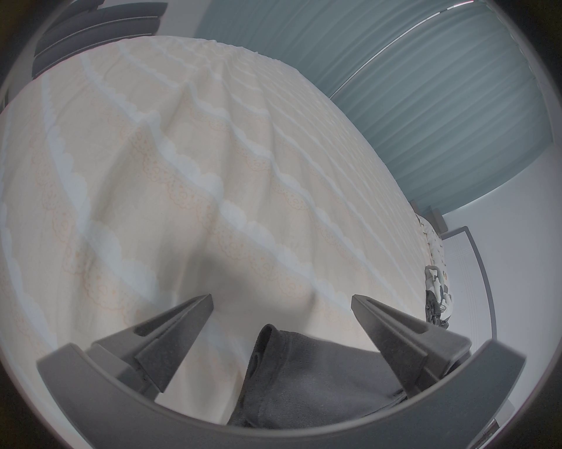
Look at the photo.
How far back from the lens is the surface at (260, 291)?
100 mm
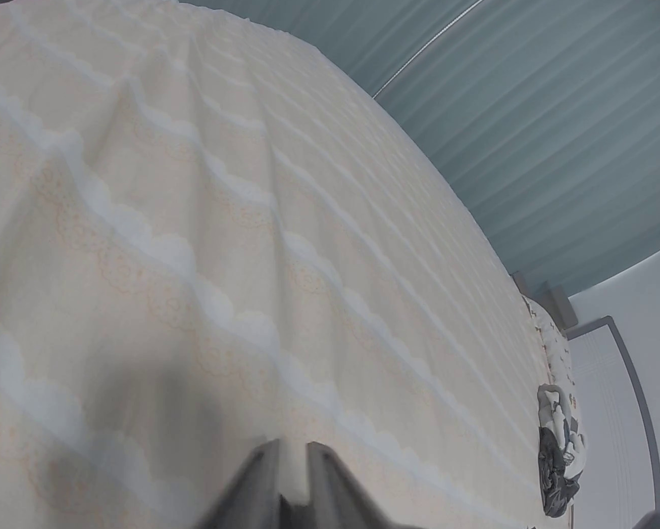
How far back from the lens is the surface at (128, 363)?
73 mm
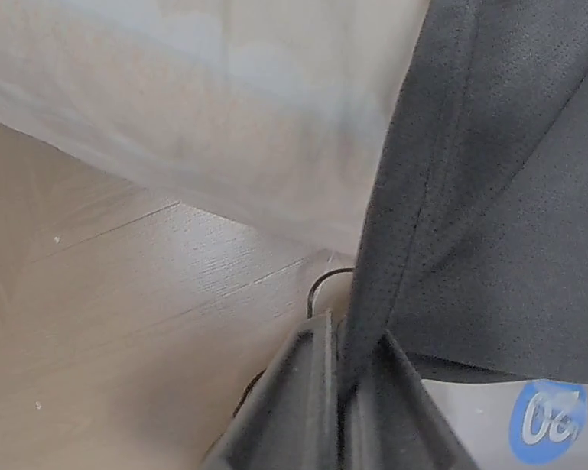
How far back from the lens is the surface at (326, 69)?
126 mm
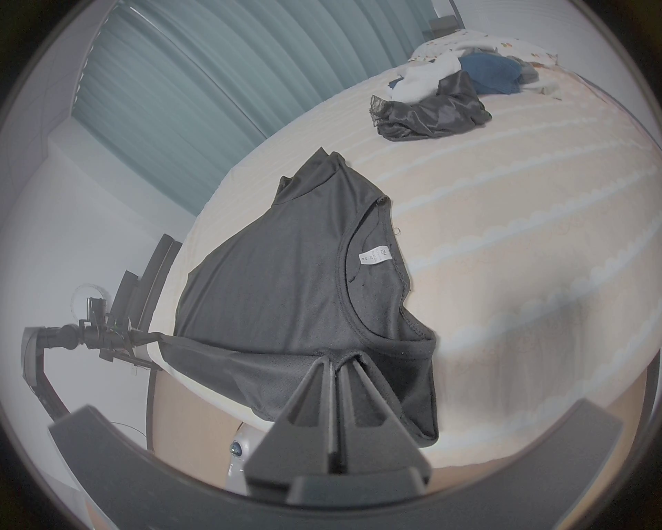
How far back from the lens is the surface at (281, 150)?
649 mm
